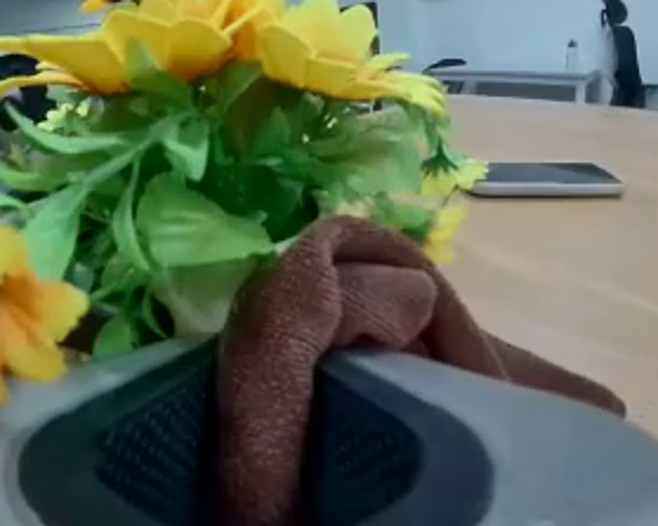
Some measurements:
Along the camera's viewing axis, the surface at x=529, y=53 is 2.46 m out.
In the comparison between the surface at x=583, y=53 and the surface at x=512, y=246, the closer to the camera is the surface at x=512, y=246.
The z-distance from the camera to the surface at x=479, y=10 is 2.51 m.
In this photo, of the surface at x=588, y=253 and the surface at x=425, y=17, the more distant one is the surface at x=425, y=17.
The surface at x=402, y=43 is at a depth of 3.02 m.
The actual distance between the surface at x=583, y=53 and the surface at x=402, y=43 is close to 1.64 m.
